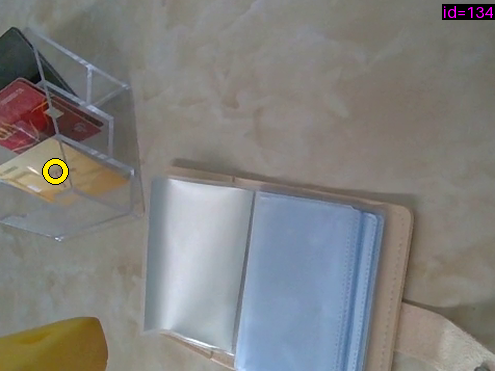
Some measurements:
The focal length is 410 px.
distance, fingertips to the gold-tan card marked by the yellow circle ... 9.2 in
